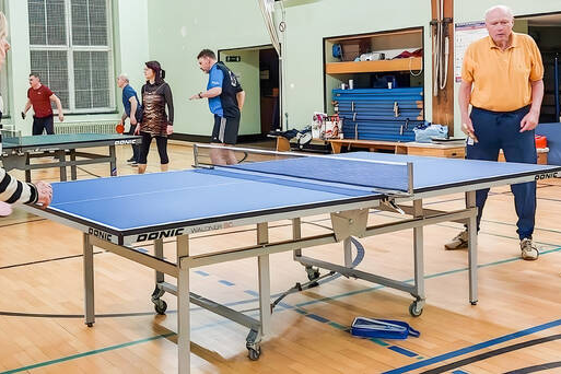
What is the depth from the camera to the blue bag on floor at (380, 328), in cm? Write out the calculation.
Edge pixels: (350, 327), (420, 333)
True span across the view ≈ 31.5 cm
Span in pixels = sqrt((420 - 350)^2 + (333 - 327)^2) = 70 px
Focal length ≈ 780 px
Depth = focal length * true span / span in pixels = 780 * 31.5 / 70 = 351.0 cm
